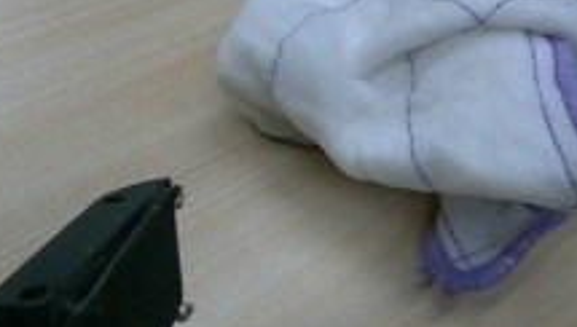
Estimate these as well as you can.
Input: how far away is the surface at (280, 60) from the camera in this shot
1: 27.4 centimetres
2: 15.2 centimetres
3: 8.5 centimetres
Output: 2
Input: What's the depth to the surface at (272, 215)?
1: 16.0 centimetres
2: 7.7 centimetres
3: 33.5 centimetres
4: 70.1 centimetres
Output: 1
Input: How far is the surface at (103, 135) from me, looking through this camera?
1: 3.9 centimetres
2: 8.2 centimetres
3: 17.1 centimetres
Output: 3
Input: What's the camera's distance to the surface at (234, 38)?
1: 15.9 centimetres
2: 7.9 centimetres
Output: 1
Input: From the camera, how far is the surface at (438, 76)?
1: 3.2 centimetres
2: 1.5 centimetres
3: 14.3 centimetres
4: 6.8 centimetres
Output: 3
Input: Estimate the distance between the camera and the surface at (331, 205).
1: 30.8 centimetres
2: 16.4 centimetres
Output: 2
